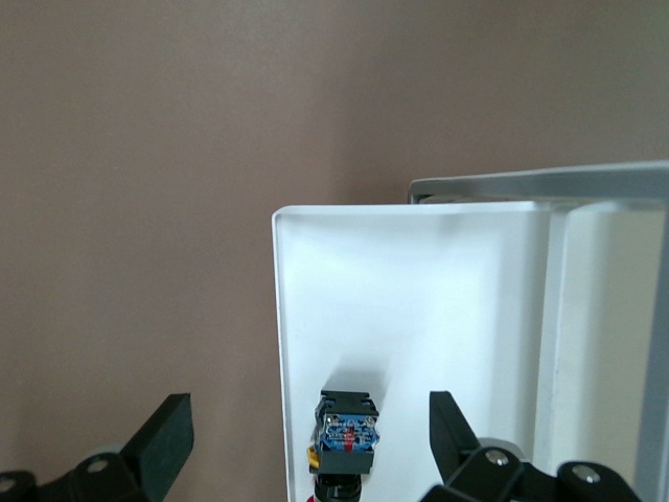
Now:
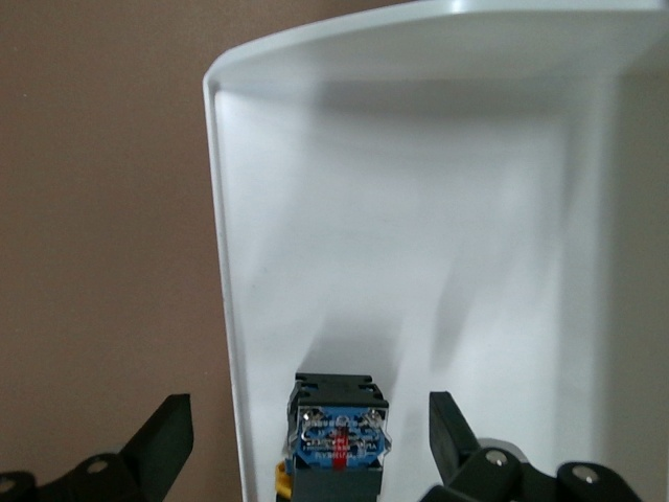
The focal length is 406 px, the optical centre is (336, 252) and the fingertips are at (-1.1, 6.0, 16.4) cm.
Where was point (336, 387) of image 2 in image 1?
[346, 401]
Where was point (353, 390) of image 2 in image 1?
[357, 403]
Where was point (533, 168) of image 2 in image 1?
[480, 264]
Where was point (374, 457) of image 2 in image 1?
[369, 445]
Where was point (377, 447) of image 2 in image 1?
[371, 439]
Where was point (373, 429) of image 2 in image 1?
[369, 428]
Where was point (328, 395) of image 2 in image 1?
[342, 407]
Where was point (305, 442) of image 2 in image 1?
[328, 435]
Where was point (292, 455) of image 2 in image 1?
[319, 442]
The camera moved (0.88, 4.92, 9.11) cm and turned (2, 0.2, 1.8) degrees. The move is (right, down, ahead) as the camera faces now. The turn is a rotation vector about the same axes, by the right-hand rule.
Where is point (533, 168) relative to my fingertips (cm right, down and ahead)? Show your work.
Same point in image 1: (480, 264)
Lens distortion: small
Corrected for the turn = (480, 264) rotated by (-2, -0.2, -1.8) degrees = (479, 274)
Parallax in y = 274 - 168 = 106 px
Pixels from centre = 274 - 252 = 22 px
Depth = (focal length * move down - pixels from centre * move ahead) / parallax = (406 * 4.92 - 22 * 9.11) / 106 = (1997.52 - 200.42) / 106 = 1797.1 / 106 = 17.0 cm
Right of the camera = (x - centre x) * depth / focal length = (533 - 336) * 17.0 / 406 = 8.2 cm
Down from the camera = (y - centre y) * depth / focal length = (168 - 252) * 17.0 / 406 = -3.5 cm
From the fingertips = (right, down, depth) - fingertips = (8.2, -3.5, 17.0) - (-1.1, 6.0, 16.4) = (9.3, -9.5, 0.6) cm
Between the fingers? no
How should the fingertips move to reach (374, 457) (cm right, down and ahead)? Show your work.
Same point in image 1: (369, 445)
Lens distortion: small
Corrected for the turn = (369, 445) rotated by (-2, -0.2, -1.8) degrees = (375, 461)
Parallax in y = 461 - 457 = 4 px, too small to triangulate
Depth by eye ~ 14.6 cm
Right of the camera = (x - centre x) * depth / focal length = (374 - 336) * 14.6 / 406 = 1.4 cm
Down from the camera = (y - centre y) * depth / focal length = (457 - 252) * 14.6 / 406 = 7.4 cm
From the fingertips = (right, down, depth) - fingertips = (1.4, 7.4, 14.6) - (-1.1, 6.0, 16.4) = (2.5, 1.4, -1.8) cm
Between the fingers? maybe
